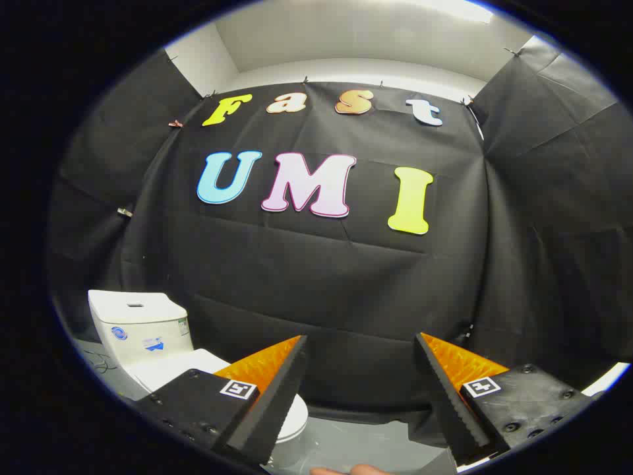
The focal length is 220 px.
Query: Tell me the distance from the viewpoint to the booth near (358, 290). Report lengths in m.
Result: Around 0.761 m
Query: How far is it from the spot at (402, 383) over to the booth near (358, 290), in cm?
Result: Around 51.3 cm
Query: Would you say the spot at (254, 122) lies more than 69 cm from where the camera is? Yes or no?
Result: Yes
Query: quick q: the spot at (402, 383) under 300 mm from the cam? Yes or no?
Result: No
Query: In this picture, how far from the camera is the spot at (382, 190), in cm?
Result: Around 83.8 cm
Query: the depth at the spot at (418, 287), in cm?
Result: Around 72.5 cm
